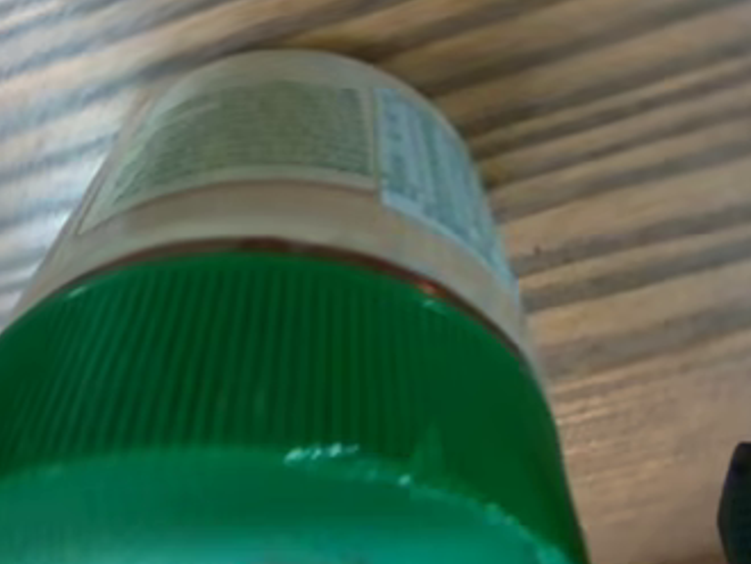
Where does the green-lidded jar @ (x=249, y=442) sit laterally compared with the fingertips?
8 millimetres to the left.

